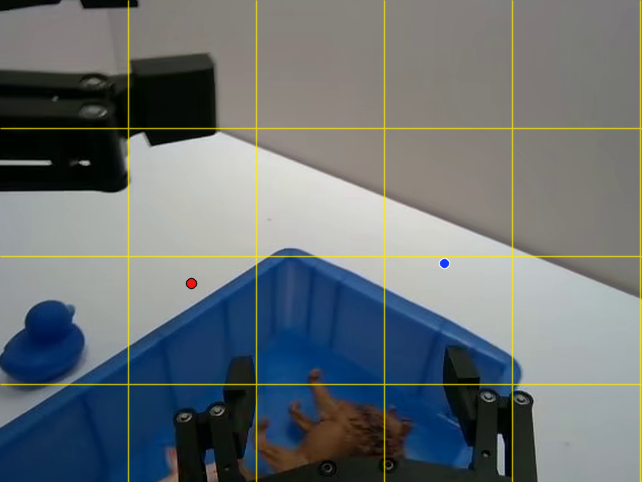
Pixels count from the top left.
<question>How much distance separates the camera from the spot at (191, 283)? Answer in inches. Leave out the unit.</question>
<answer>15.9</answer>
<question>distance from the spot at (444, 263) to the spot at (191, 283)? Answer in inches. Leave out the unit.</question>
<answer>9.7</answer>
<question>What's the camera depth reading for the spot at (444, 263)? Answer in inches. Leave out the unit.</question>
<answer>17.9</answer>
